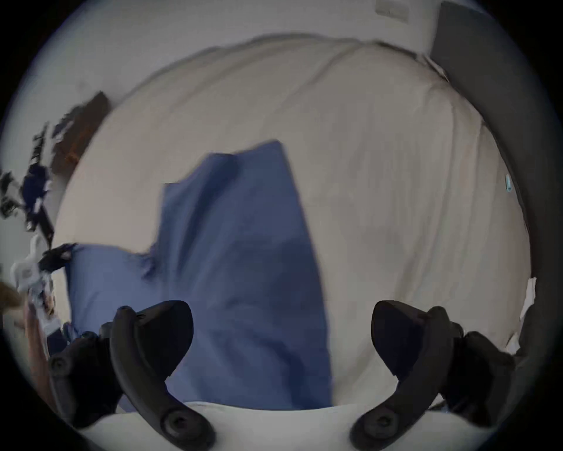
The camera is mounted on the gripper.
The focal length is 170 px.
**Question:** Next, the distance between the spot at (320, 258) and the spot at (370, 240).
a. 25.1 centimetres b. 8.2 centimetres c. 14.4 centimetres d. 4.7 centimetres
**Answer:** d. 4.7 centimetres

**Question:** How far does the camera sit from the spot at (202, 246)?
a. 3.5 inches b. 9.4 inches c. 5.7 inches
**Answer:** c. 5.7 inches

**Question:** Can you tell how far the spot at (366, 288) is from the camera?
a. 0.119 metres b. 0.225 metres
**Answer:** a. 0.119 metres

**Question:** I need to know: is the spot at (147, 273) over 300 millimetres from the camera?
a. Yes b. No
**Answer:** b. No

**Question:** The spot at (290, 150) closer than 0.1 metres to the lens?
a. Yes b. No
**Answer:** b. No

